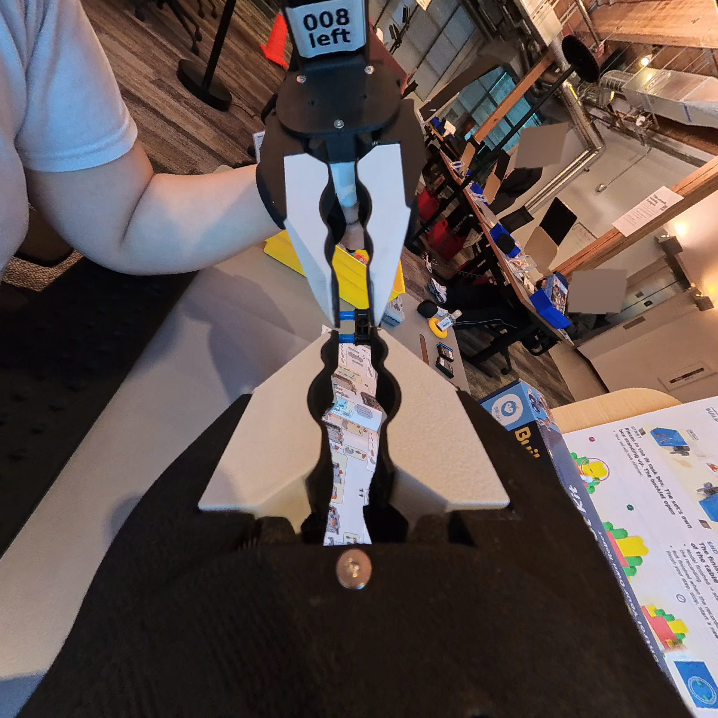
The range from the camera to the spot at pixel (3,632) is 0.19 m.
Between the spot at pixel (246,320) and the spot at pixel (136,112), the one closer to the camera is the spot at pixel (246,320).
The depth gap between the spot at pixel (561,332) and the farther spot at pixel (674,91) is 1.05 m.
